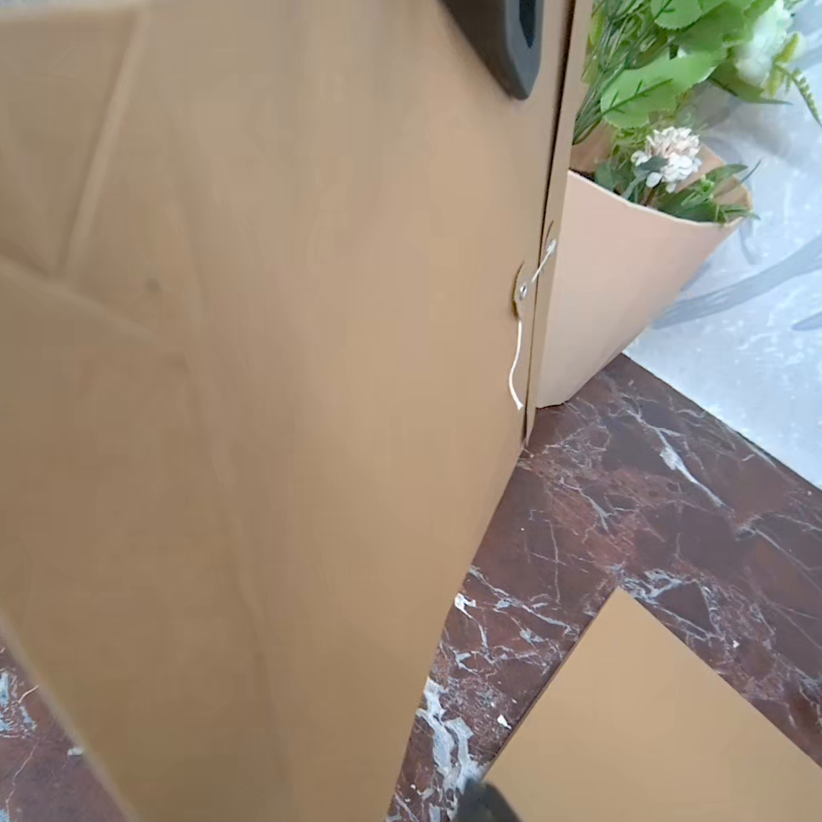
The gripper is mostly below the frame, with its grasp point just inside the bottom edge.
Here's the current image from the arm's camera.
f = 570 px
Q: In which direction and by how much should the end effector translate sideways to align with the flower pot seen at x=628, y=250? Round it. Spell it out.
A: nineteen centimetres right
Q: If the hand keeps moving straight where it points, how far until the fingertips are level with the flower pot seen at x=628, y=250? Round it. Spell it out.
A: thirty-three centimetres
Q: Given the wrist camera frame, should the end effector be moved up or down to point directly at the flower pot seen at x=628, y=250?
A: up
